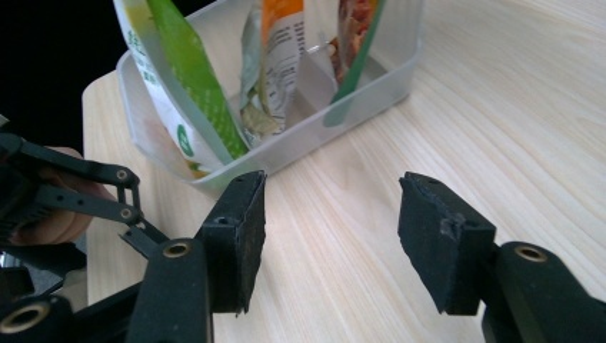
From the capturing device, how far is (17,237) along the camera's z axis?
189 mm

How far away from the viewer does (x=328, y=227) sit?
0.246 m

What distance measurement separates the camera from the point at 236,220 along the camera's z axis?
7.3 cm

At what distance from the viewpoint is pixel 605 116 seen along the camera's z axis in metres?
0.238

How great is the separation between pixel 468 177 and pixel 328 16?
22.6cm

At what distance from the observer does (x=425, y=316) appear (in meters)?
0.198

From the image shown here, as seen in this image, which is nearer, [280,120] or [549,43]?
[280,120]

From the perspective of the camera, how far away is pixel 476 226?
2.78 inches

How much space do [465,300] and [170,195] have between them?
0.282 m

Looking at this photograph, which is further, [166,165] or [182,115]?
[166,165]

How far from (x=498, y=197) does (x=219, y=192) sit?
21.5 cm

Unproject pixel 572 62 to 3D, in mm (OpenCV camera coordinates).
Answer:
(237, -96, 271)

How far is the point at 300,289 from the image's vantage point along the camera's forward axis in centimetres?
22.6

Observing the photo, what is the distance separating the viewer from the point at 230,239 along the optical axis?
0.234 feet

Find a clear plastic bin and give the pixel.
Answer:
(358, 92)

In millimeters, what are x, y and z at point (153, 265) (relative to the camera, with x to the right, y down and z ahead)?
(-31, 19, 64)

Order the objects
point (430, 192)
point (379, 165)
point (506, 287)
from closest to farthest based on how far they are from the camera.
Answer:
1. point (506, 287)
2. point (430, 192)
3. point (379, 165)

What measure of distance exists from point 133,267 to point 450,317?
253 millimetres
